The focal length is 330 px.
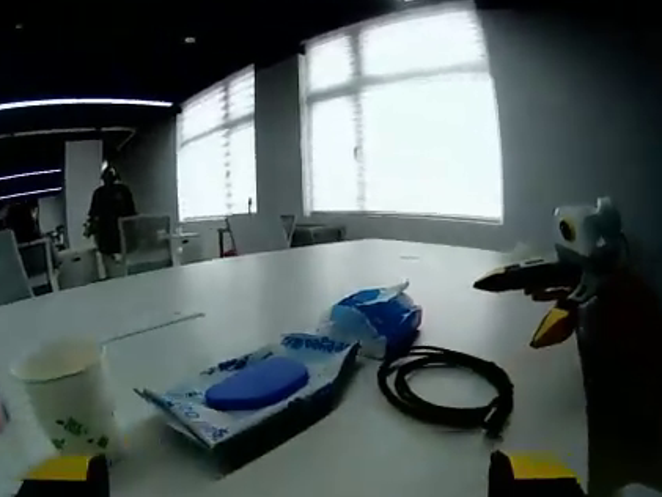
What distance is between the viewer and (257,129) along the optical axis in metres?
3.42

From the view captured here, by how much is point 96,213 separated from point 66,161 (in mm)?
2885

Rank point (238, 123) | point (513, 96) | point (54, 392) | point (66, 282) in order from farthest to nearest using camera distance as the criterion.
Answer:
point (238, 123) > point (66, 282) > point (513, 96) > point (54, 392)

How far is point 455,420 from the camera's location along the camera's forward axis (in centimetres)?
23.3

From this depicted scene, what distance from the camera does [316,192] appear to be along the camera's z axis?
10.178 feet

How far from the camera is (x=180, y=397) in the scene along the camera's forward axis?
0.25 metres

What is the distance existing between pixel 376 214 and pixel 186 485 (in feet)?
8.55

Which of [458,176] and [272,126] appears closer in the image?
[458,176]

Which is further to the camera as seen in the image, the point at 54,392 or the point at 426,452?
the point at 426,452

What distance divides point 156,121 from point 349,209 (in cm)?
398.2

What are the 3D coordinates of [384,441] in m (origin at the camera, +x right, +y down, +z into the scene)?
(0.043, 0.144, 0.219)

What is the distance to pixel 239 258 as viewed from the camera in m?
1.20

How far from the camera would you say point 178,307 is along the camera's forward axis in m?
0.58

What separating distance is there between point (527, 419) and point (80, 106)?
5.42m

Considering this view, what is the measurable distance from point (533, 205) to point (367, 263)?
5.005 ft

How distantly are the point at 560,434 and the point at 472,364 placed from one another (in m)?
0.14

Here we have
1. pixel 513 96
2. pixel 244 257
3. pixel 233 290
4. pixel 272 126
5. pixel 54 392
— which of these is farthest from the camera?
pixel 272 126

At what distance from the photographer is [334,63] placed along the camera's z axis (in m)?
2.82

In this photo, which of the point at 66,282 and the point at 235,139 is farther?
the point at 235,139

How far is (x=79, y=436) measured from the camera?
14.4cm

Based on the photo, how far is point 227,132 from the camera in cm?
379.3

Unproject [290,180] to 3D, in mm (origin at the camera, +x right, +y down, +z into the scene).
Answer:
(-389, -673, 3195)

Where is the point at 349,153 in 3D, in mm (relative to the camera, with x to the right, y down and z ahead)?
(171, -839, 2846)
